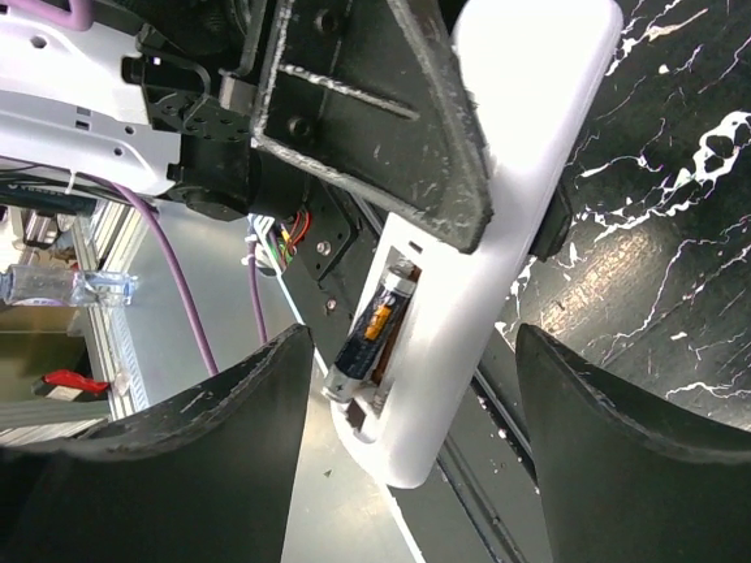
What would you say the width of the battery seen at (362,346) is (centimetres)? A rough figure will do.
1 cm
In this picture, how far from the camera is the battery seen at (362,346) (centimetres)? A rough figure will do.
15 cm
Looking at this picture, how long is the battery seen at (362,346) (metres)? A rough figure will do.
0.05 m
